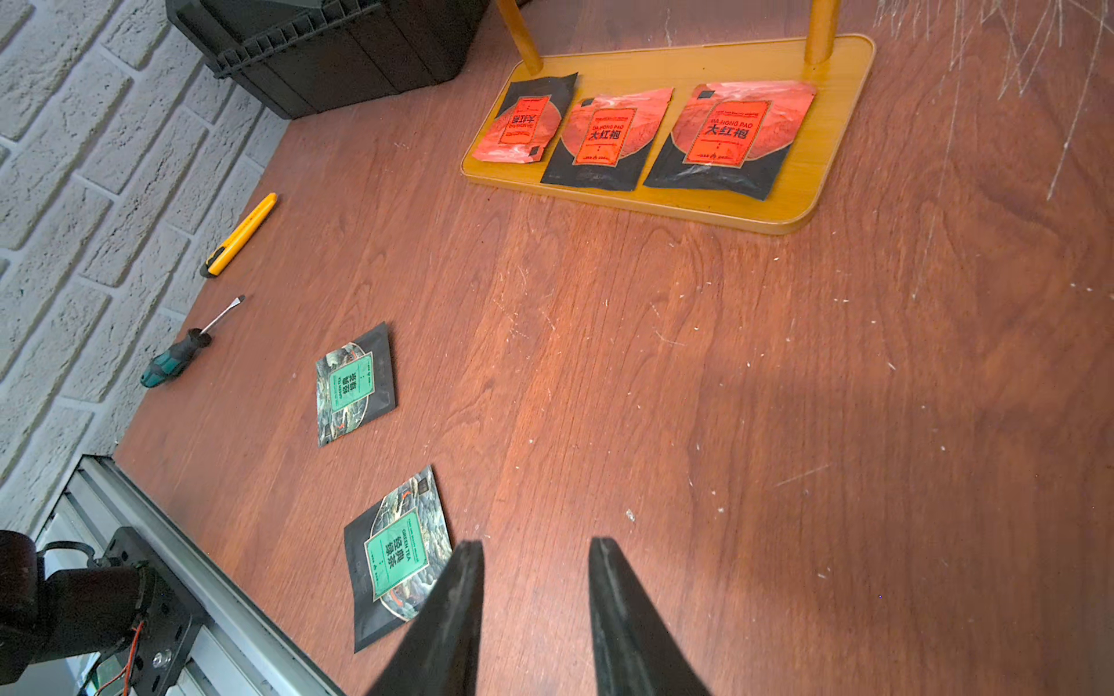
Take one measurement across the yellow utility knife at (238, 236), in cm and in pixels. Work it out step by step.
True size ≈ 15.2 cm
Opposite edges: (204, 276), (276, 194)
Apparent size = √((276 − 204)² + (276 − 194)²) = 109 px
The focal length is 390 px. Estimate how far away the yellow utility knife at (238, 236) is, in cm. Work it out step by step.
Depth = focal length × true size ÷ apparent size = 390 × 15.2 ÷ 109 = 54.4 cm
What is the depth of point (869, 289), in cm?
20.7
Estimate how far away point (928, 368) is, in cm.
18.6
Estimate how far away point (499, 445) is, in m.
0.267
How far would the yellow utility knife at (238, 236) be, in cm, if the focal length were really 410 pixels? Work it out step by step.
Depth = focal length × true size ÷ apparent size = 410 × 15.2 ÷ 109 = 57.2 cm
